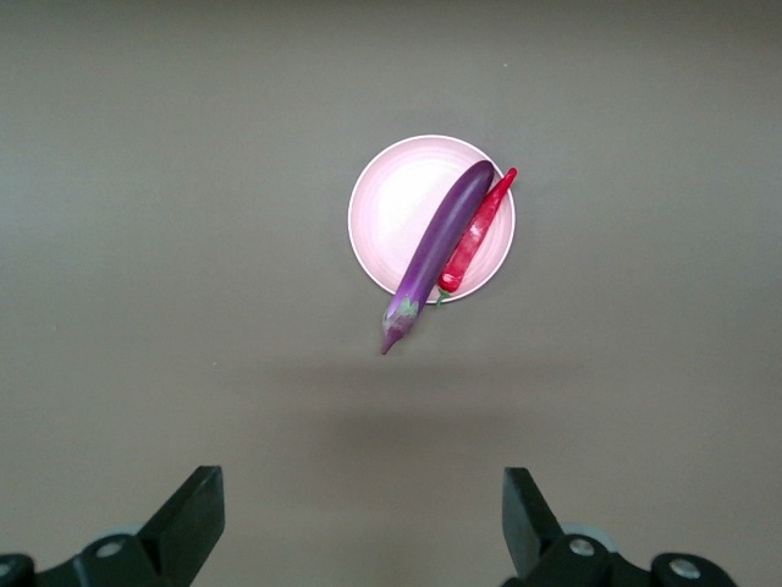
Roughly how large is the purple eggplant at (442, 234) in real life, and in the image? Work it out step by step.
Actual size ≈ 24.3 cm
Edges: (381, 346), (484, 160)
Size in the image = √((484 - 381)² + (346 - 160)²) = 213 px
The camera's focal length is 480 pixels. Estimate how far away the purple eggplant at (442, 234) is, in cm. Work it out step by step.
Distance from the camera = focal length · actual size / size in the image = 480 · 24.3 / 213 = 54.8 cm
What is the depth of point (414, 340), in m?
0.600
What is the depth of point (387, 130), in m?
0.569
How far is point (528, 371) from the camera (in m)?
0.596
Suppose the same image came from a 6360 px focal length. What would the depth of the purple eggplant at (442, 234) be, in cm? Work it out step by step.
Distance from the camera = focal length · actual size / size in the image = 6360 · 24.3 / 213 = 725.6 cm
